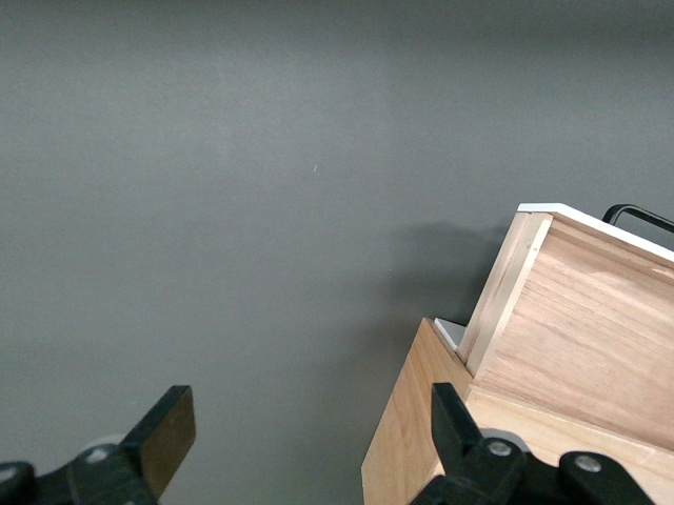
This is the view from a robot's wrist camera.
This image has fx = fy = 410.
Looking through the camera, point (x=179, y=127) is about 21 inches away.
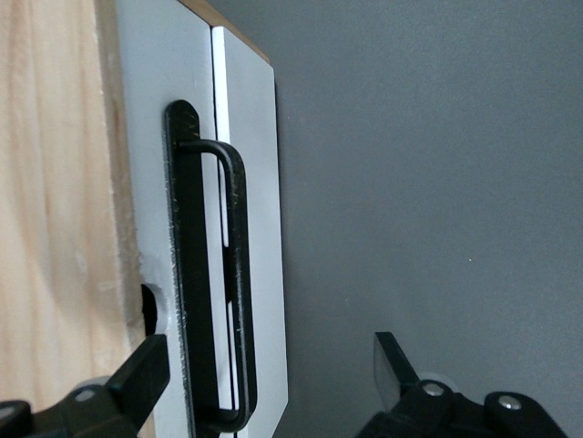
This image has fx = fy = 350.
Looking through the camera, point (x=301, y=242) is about 14 inches away.
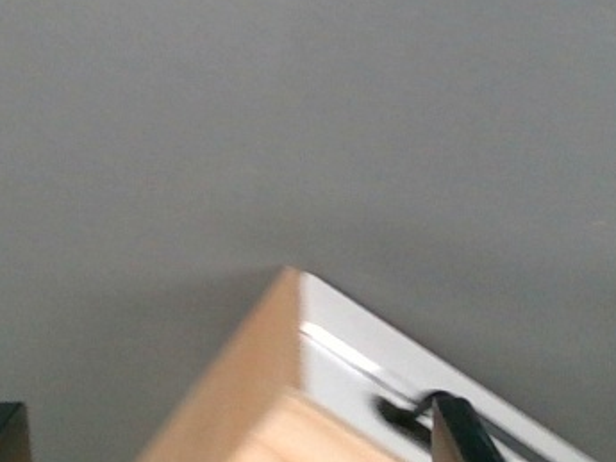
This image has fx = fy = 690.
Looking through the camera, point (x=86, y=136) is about 21 inches away.
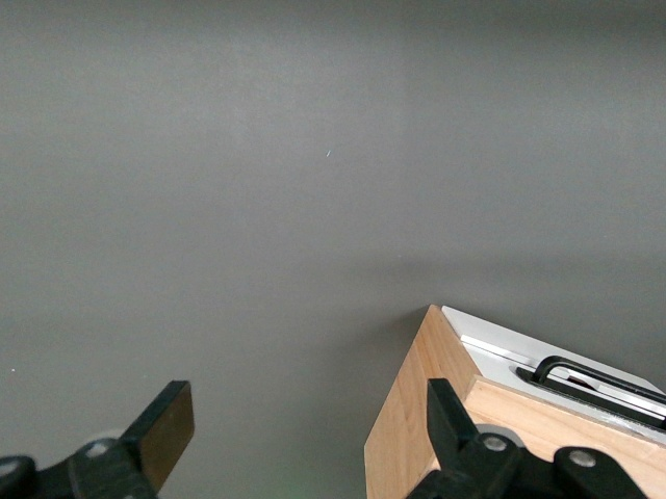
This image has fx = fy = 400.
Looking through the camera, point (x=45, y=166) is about 22 inches away.
